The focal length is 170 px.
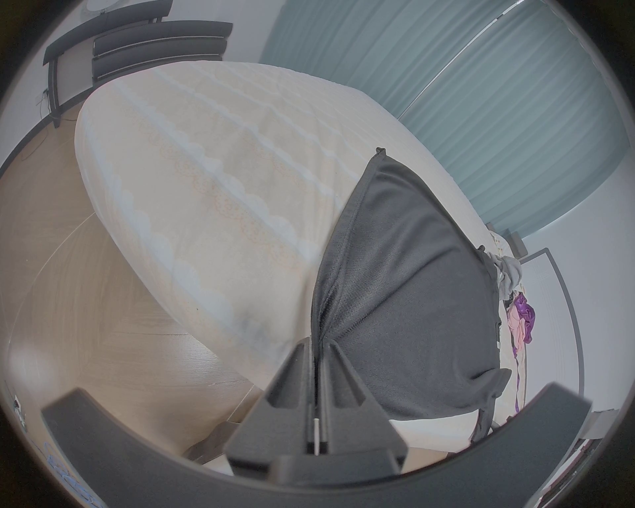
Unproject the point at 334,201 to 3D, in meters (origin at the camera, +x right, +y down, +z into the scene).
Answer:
(0.019, -0.058, 0.183)

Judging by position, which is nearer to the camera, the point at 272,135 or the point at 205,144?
the point at 205,144

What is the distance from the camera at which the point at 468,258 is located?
0.339m

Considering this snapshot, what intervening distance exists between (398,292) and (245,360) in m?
0.155

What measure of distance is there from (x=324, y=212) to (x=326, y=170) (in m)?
0.072

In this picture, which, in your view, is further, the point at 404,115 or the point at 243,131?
the point at 404,115

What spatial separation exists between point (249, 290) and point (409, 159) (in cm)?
57.4

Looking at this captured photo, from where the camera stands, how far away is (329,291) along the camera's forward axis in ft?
0.414

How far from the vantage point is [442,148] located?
3.660 ft

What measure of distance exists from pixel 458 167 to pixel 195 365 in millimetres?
2046

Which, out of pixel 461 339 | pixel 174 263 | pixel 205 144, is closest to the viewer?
pixel 174 263

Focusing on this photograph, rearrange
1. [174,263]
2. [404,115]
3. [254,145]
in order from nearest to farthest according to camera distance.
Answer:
1. [174,263]
2. [254,145]
3. [404,115]

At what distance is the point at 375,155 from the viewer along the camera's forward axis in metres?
0.290

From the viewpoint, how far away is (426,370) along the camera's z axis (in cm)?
14.5

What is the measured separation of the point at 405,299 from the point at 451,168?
1683 mm

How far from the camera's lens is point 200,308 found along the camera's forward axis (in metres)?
0.098

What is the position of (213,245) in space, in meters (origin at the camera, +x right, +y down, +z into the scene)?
(-0.073, -0.006, 0.109)

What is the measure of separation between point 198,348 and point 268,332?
46.0 cm

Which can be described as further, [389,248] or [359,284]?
[389,248]

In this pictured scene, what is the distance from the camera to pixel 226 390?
0.370 m

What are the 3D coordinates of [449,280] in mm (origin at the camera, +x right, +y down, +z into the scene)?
(222, 44, 243)

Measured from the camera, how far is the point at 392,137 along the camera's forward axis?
0.481 m

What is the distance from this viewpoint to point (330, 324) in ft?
0.384
